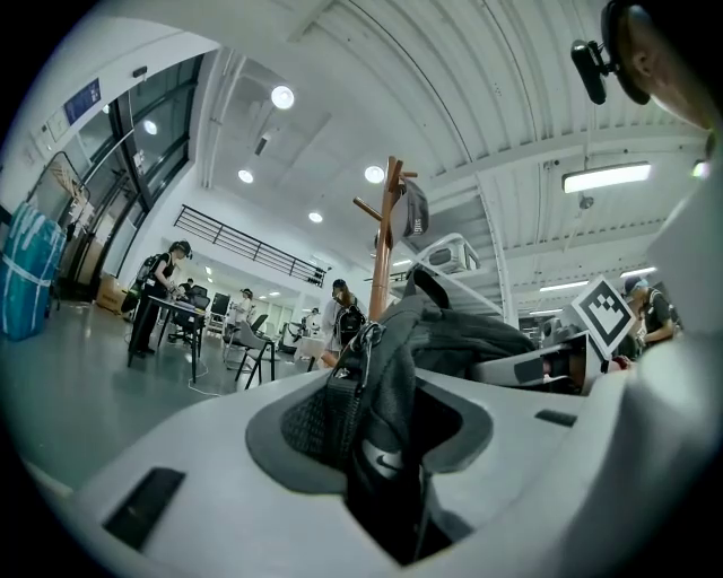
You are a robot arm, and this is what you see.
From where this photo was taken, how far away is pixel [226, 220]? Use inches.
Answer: Depth: 165.5 inches.
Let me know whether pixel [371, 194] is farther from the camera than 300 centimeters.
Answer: Yes
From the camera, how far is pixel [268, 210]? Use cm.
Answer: I'd say 511.1 centimeters.
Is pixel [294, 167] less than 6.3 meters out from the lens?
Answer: Yes
